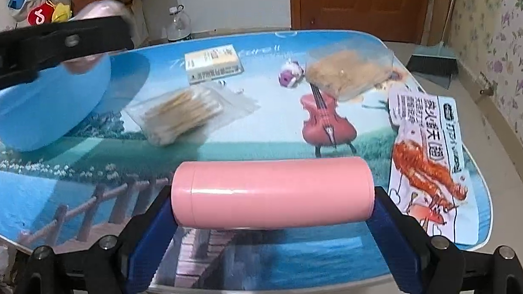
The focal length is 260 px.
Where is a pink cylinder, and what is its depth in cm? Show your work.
Position in the image: (311, 192)
Edge pixels: (271, 161), (273, 229)
Apparent size = √((273 - 271)² + (229 - 161)²) = 68 px
Actual size ≈ 2.9 cm
Depth = focal length · actual size / apparent size = 260 · 2.9 / 68 = 11.1 cm
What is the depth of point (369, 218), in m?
0.103
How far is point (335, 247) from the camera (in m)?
0.139
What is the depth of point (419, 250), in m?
0.064
